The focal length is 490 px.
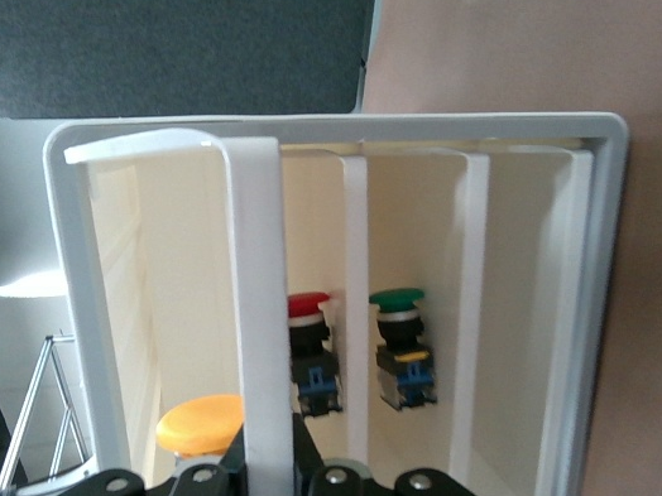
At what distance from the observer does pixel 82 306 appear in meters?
0.215

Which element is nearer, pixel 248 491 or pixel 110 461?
pixel 248 491

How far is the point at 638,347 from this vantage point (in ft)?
0.906

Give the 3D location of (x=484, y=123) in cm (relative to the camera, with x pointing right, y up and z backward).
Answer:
(7.5, 6.1, -24.8)

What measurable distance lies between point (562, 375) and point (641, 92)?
167mm

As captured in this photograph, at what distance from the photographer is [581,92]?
31.1 cm

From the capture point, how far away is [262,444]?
0.124m

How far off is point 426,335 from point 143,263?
0.653 feet

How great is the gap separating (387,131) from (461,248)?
8.2cm

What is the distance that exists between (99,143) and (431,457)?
27.8 cm

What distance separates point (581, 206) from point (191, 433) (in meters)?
0.260

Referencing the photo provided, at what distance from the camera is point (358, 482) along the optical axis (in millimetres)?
115

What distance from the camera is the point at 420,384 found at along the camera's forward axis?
12.78 inches

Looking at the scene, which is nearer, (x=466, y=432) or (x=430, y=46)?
(x=466, y=432)

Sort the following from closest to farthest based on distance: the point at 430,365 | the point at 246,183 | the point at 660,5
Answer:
the point at 246,183
the point at 660,5
the point at 430,365

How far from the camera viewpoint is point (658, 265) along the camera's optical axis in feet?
0.863

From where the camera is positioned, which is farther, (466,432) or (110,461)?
(466,432)

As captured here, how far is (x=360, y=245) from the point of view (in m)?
0.251

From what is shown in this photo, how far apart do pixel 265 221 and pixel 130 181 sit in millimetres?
226

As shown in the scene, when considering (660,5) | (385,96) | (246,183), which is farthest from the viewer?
(385,96)

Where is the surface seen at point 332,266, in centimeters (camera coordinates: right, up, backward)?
(0.1, -1.1, -28.1)

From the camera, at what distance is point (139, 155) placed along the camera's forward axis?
17.0 cm

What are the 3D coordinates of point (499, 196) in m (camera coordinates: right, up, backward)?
(0.110, 0.034, -0.328)
